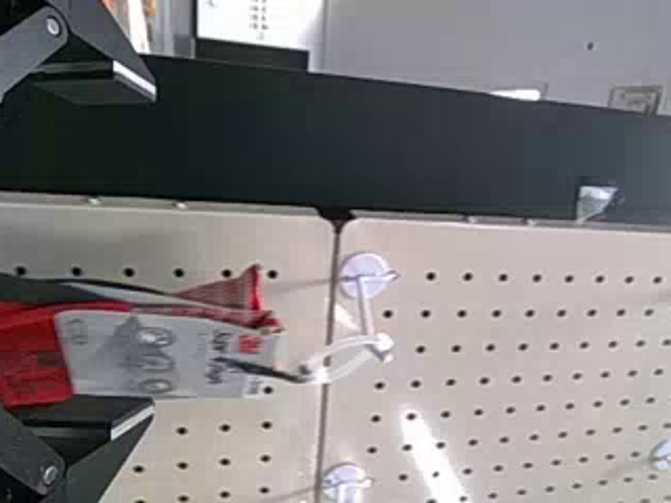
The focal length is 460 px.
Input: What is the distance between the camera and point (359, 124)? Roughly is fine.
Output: Approx. 32 cm.
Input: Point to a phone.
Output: Not visible.
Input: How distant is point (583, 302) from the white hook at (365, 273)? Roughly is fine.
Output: Approx. 19 cm.
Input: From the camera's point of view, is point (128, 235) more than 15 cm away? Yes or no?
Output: Yes.
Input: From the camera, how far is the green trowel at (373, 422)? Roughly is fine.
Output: Not visible.
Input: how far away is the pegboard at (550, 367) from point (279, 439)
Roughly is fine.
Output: Approx. 23 cm.
